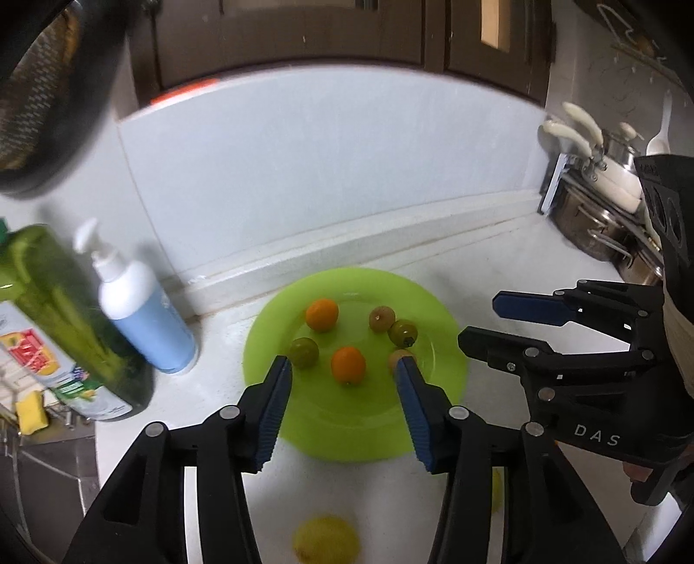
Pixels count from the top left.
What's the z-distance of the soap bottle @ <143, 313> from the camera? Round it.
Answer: ~0.17 meters
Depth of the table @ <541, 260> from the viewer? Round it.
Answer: ~0.37 meters
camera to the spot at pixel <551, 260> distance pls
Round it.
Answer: ~0.38 meters
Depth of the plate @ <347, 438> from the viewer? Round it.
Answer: ~0.20 meters
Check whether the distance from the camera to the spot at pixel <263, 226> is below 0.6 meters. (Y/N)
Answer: Y
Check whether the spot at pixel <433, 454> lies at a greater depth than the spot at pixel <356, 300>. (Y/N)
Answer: N
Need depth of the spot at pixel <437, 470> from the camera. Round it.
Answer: ~0.06 meters
